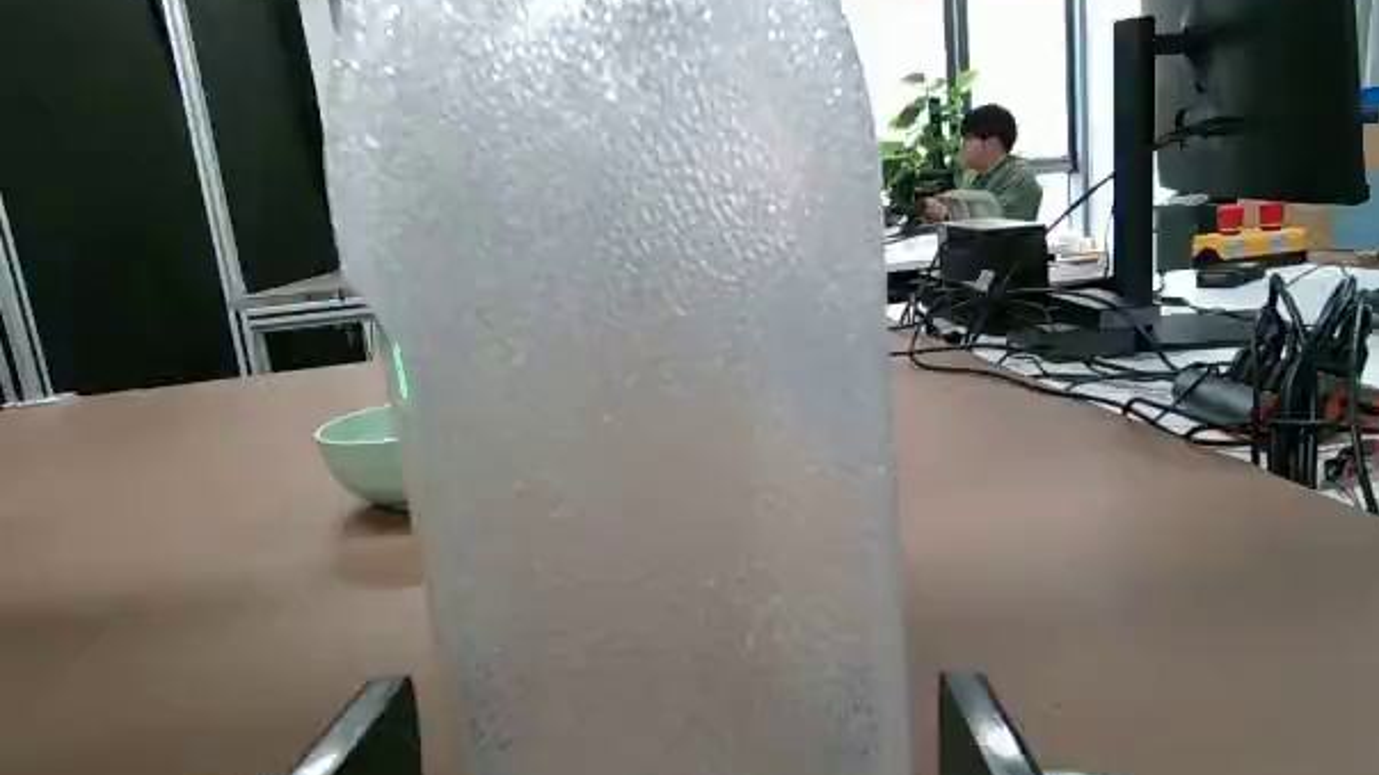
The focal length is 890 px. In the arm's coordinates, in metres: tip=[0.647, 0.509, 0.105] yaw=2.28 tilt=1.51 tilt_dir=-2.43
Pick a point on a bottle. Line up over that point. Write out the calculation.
Bottle: at (643, 396)
Where the gripper would land: below the picture
Offset right in the picture ≈ 0.002 m
Offset up in the picture ≈ -0.027 m (as if seen from straight overhead; perspective puts the point's pixel above the landing spot)
Picture right, in the arm's axes = (cos(yaw), sin(yaw)) = (cos(2.28), sin(2.28)) = (-0.651, 0.759)
Picture up, in the arm's axes = (-sin(yaw), cos(yaw)) = (-0.759, -0.651)
Move = offset right × picture right + offset up × picture up = 0.002 × (-0.651, 0.759) + (-0.027) × (-0.759, -0.651) = (0.019, 0.019) m
Target = tip + move = (0.647, 0.509) + (0.019, 0.019) = (0.666, 0.528) m
Distance to move = √(0.019² + 0.019²) = 0.027 m
Lined up already (within 0.02 m)? 0.027 ≥ 0.02, so no
